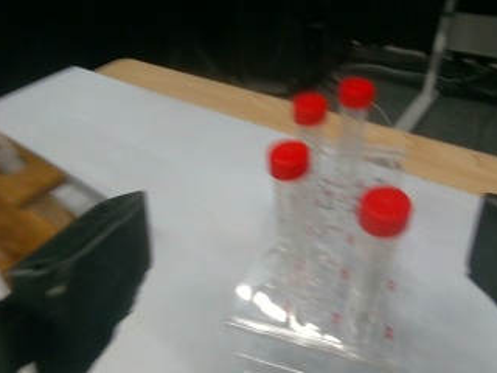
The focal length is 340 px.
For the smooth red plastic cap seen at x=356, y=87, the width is 2.1 centimeters.
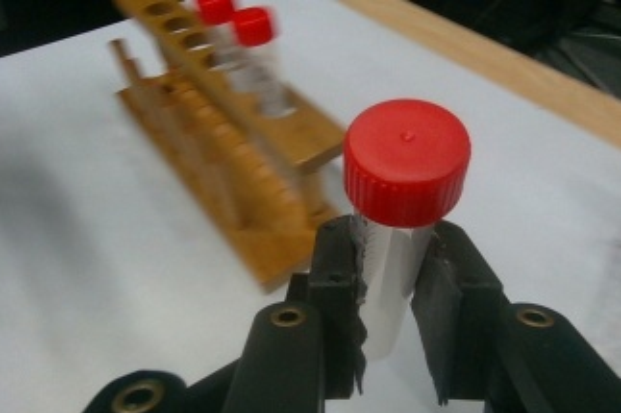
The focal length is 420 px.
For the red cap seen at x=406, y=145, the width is 1.9 centimeters.
